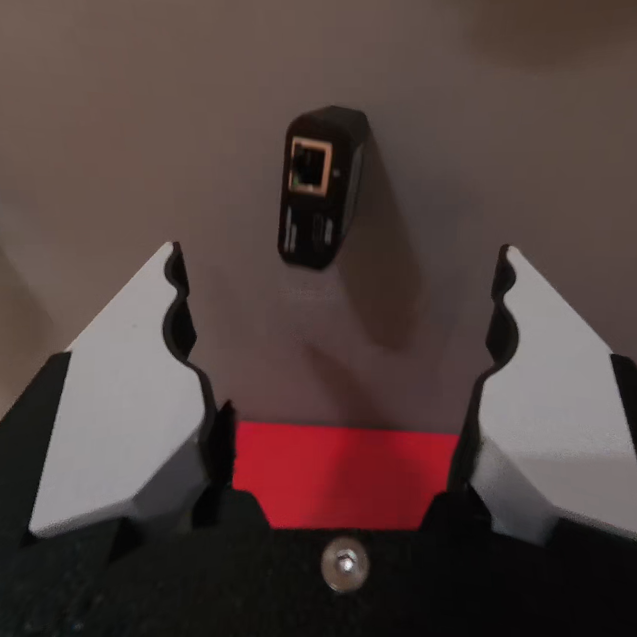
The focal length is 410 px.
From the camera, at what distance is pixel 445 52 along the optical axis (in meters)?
0.14

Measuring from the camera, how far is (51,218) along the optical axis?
221mm

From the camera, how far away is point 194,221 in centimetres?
20.5

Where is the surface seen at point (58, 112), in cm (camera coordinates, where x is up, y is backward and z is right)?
(9.8, -18.8, -12.0)

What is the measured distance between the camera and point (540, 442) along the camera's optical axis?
6.9cm

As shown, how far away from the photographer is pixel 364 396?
0.797 feet

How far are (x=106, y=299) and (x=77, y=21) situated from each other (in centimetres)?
13.8

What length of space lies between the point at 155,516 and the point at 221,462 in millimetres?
180

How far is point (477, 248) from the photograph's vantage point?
0.18 m

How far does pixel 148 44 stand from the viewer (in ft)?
0.54

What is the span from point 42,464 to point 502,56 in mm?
180

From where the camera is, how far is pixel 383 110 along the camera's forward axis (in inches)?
6.26

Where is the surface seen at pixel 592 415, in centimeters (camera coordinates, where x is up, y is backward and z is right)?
(-1.7, -7.2, 4.9)

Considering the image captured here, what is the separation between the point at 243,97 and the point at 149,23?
0.152 ft

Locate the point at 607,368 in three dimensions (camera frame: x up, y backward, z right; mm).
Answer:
(-9, -81, 59)

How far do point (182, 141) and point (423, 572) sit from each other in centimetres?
18.9

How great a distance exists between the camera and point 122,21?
6.35 inches
